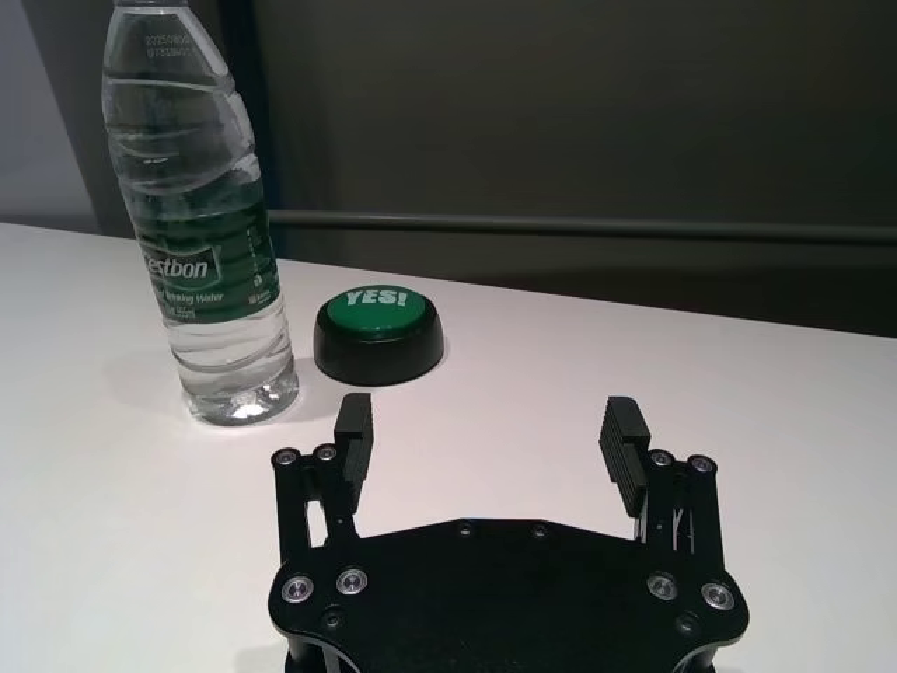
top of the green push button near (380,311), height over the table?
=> It reaches 3.9 cm.
